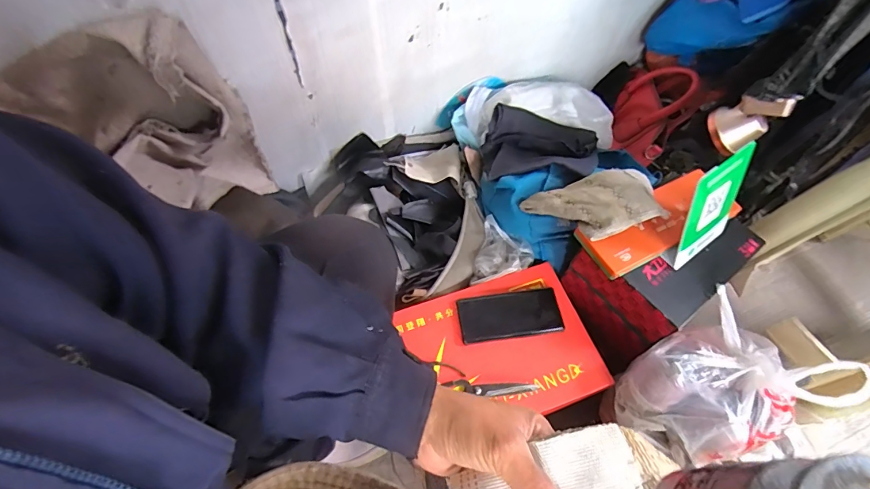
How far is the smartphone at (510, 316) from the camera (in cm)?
67.6
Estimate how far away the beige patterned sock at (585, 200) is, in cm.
62.3
